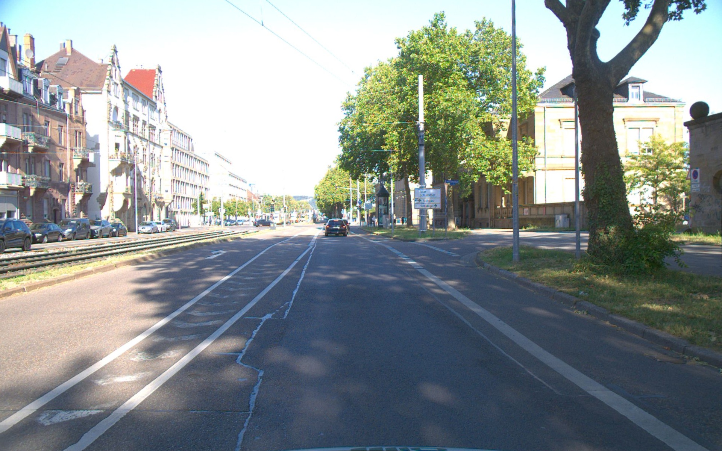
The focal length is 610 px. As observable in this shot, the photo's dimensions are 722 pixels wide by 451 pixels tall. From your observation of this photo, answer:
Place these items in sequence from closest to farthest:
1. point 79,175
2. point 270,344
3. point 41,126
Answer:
point 270,344 → point 41,126 → point 79,175

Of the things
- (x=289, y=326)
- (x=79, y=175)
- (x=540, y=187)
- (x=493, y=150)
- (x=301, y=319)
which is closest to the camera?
(x=289, y=326)

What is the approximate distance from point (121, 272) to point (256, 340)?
386 inches

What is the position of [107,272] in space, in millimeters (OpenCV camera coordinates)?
(-6800, 1273, 15904)

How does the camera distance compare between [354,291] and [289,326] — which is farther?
[354,291]

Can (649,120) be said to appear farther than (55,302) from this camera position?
Yes

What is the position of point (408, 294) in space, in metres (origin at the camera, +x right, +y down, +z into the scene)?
(0.85, 1.40, 12.30)

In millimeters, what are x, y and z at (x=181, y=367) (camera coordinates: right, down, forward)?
(-1900, 1424, 6232)

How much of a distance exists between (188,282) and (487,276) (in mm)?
7366

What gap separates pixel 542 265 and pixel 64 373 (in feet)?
41.1

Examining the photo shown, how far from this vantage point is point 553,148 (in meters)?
48.7

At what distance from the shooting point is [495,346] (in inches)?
301

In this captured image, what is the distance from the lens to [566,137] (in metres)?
49.0

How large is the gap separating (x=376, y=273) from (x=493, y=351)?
890 cm

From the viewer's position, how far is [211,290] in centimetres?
1251

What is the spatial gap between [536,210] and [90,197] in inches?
1810

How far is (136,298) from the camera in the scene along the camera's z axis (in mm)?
11171

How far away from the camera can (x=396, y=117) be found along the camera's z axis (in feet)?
149

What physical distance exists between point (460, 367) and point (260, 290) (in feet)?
22.5

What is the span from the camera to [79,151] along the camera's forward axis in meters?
63.1

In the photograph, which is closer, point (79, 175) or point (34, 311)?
point (34, 311)

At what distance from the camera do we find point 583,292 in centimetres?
1149

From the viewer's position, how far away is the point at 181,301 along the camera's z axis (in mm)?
10917
